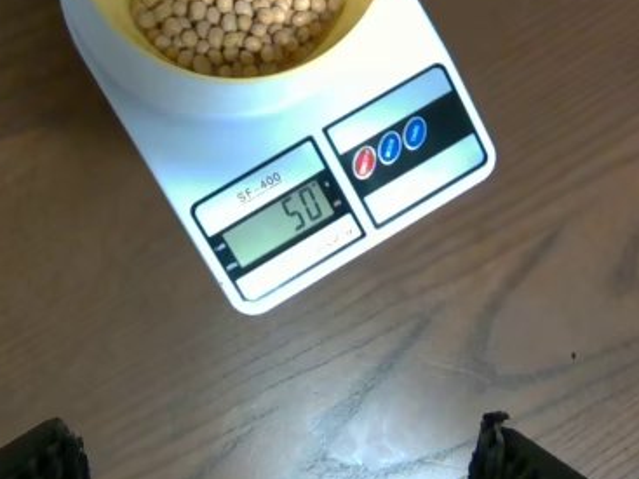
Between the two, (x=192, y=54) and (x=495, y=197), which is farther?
(x=495, y=197)

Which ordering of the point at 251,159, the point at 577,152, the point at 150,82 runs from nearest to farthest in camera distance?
the point at 150,82 → the point at 251,159 → the point at 577,152

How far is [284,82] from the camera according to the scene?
0.21 m

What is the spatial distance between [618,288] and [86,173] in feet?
0.94

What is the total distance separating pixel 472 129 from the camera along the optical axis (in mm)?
285

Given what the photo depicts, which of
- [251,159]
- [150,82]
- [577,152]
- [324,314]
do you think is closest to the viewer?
[150,82]

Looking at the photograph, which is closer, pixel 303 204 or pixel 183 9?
pixel 183 9

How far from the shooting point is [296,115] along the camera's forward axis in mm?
268

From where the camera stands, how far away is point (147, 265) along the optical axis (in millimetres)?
278

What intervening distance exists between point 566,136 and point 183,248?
0.21 meters

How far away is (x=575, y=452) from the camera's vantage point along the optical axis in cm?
30.8

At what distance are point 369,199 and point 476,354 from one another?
0.10m

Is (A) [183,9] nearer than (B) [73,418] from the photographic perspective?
Yes

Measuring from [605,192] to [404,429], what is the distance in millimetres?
166

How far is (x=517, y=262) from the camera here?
1.004 feet

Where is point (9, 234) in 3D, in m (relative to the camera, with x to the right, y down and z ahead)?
(-0.153, -0.003, 0.269)

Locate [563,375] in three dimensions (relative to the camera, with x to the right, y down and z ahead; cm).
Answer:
(13.0, 7.3, 30.8)

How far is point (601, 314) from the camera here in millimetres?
312

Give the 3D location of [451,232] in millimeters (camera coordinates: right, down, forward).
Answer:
(68, -3, 301)

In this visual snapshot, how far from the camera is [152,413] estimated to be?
27.7cm

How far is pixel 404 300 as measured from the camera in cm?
29.7

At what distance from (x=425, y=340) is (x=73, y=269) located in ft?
0.60

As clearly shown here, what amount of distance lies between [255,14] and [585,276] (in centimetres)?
21.7
